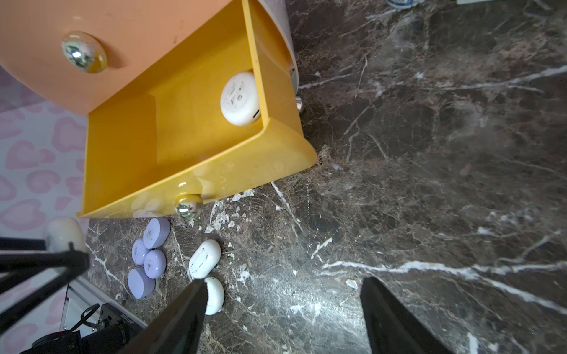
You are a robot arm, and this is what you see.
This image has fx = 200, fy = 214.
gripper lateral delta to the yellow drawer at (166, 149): 6.0 inches left
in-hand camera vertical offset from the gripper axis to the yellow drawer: 0.1 inches up
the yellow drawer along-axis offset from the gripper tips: 7.3 inches
